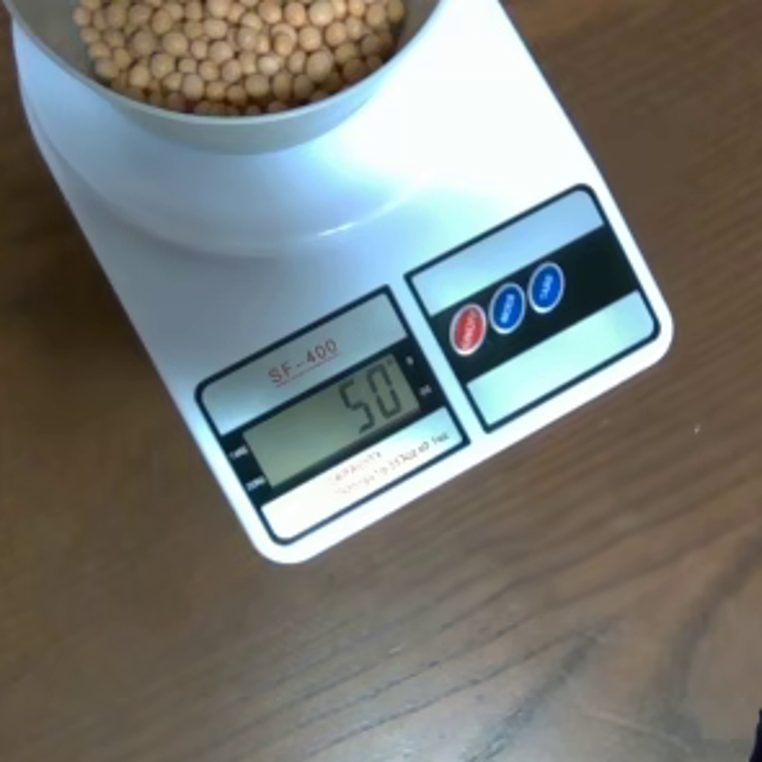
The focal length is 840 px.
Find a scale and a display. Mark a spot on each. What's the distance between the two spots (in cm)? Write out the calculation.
Scale: pixel (386, 288), depth ≈ 25.8 cm
Display: pixel (362, 404), depth ≈ 25.7 cm
Offset in the image plane ≈ 3.6 cm
Depth offset = 25.8 - 25.7 = 0.1 cm
Distance = sqrt(offset in the image plane^2 + depth offset^2) = sqrt(3.6^2 + 0.1^2) = 3.6 cm
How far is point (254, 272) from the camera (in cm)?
25.3
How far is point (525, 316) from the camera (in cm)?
26.4
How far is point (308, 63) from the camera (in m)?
0.230
